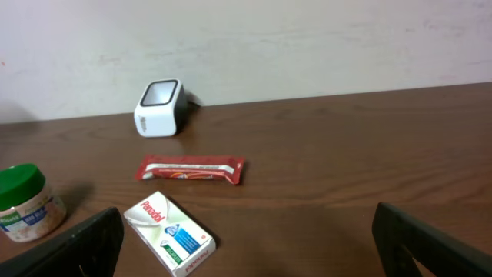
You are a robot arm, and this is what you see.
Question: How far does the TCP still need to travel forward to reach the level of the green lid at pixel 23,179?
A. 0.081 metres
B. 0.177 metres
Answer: B.

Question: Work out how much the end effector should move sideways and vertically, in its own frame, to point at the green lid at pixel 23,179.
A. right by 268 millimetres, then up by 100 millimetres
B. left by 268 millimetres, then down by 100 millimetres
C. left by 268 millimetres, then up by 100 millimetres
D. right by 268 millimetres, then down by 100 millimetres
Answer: B.

